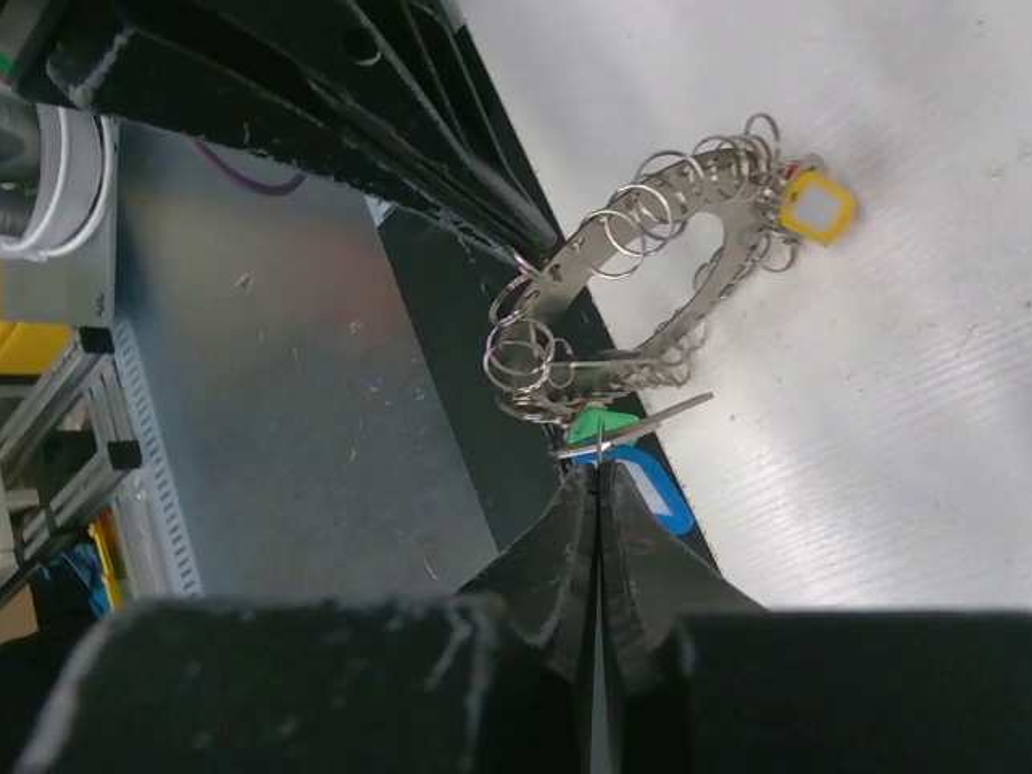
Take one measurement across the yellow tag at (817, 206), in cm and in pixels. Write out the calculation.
True size ≈ 2.2 cm
Opposite edges: (803, 235), (830, 181)
Size in the image = √((830 − 803)² + (235 − 181)²) = 60 px
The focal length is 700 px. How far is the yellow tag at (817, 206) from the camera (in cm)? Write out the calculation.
Distance from the camera = focal length × true size ÷ size in the image = 700 × 2.2 ÷ 60 = 25.7 cm
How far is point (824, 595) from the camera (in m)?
0.311
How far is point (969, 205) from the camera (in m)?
0.280
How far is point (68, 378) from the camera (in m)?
0.688
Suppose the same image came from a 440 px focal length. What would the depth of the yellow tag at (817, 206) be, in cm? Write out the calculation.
Distance from the camera = focal length × true size ÷ size in the image = 440 × 2.2 ÷ 60 = 16.1 cm
